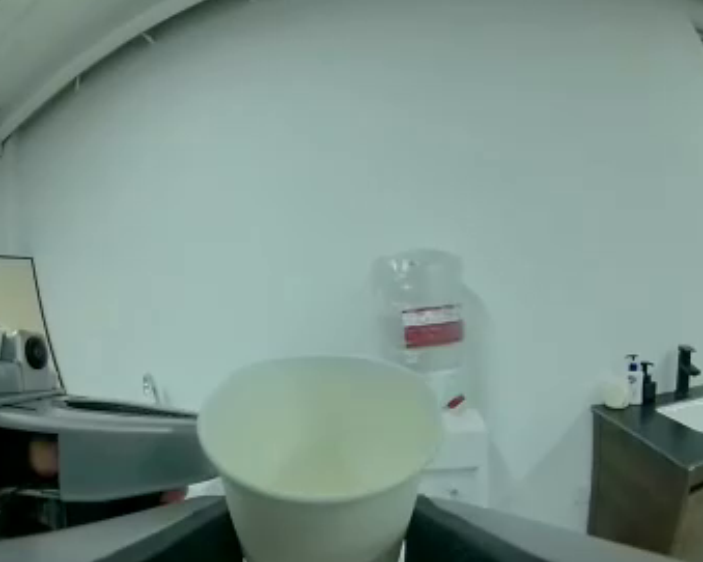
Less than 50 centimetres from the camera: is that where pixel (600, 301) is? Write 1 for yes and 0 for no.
0
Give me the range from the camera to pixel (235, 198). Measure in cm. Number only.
112.4
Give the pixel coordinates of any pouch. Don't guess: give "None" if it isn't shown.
None
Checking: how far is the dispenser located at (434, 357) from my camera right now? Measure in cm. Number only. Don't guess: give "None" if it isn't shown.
78.7
